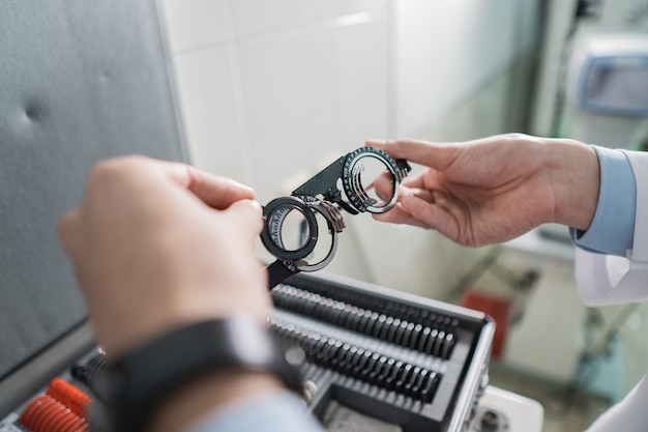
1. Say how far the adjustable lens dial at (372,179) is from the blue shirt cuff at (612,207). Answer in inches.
The distance from the adjustable lens dial at (372,179) to the blue shirt cuff at (612,207) is 7.4 inches.
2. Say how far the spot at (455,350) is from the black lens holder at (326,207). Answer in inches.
The distance from the spot at (455,350) to the black lens holder at (326,207) is 6.1 inches.
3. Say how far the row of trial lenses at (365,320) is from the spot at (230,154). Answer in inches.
The distance from the row of trial lenses at (365,320) to the spot at (230,154) is 8.7 inches.
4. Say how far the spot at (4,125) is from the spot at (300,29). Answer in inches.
The distance from the spot at (4,125) to the spot at (300,29) is 13.3 inches.
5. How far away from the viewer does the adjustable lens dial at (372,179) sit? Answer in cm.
The adjustable lens dial at (372,179) is at a depth of 47.2 centimetres.
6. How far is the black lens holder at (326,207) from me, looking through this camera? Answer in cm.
Relative to the camera, the black lens holder at (326,207) sits at a depth of 40.5 centimetres.
